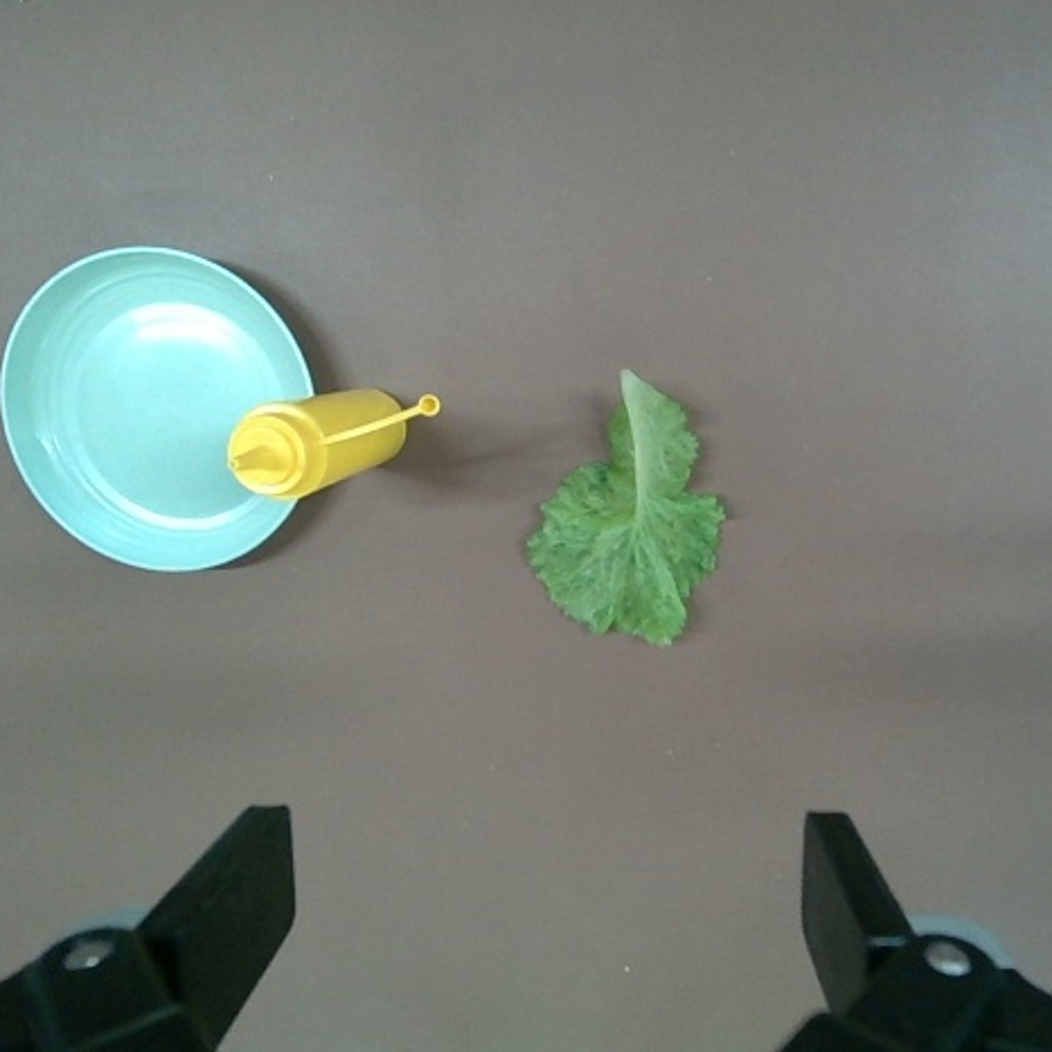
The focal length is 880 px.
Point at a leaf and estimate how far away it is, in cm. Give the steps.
Location: (625, 544)
Edge pixels: (580, 623), (692, 433)
Size in pixels = √((692 - 580)² + (623 - 433)²) = 221 px
True size ≈ 14.3 cm
Distance from the camera = focal length × true size / size in pixels = 880 × 14.3 / 221 = 56.9 cm
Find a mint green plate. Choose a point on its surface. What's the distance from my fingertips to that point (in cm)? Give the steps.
Where the fingertips would meet: at (556, 832), depth ≈ 16.4 cm
Mint green plate: at (140, 354), depth ≈ 54.2 cm
Forward = object depth - fingertip depth = 54.2 - 16.4 = 37.8 cm
Right of the fingertips ≈ -28.6 cm
Down from the fingertips ≈ -16.0 cm
Straight-line distance = √(forward² + right² + down²) = √(37.8² + (-28.6)² + (-16.0)²) = 50.0 cm
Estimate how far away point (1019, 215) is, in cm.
51.1
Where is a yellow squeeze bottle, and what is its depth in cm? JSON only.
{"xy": [289, 449], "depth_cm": 40.2}
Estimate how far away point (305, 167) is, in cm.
52.4
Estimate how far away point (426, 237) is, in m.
0.53
